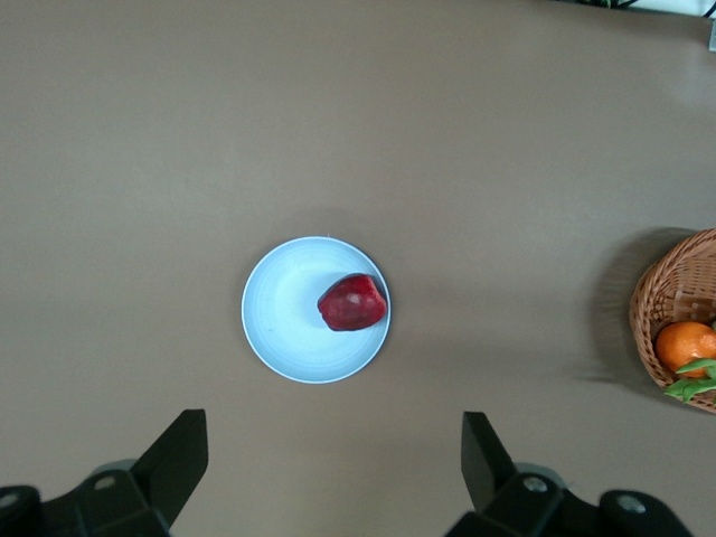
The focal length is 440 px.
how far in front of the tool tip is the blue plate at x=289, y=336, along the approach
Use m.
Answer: 0.430 m or so.
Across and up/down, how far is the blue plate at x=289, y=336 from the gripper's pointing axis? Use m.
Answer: Go 0.090 m to the left and 0.062 m down.
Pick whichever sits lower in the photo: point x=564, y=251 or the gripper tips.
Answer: The gripper tips are lower in the photo.
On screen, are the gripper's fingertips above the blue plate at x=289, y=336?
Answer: No.
